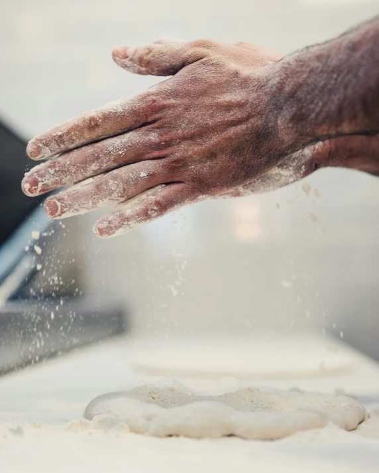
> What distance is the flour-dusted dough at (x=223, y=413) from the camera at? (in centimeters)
About 51.9 cm
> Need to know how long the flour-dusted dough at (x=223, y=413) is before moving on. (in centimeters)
About 20.5 cm
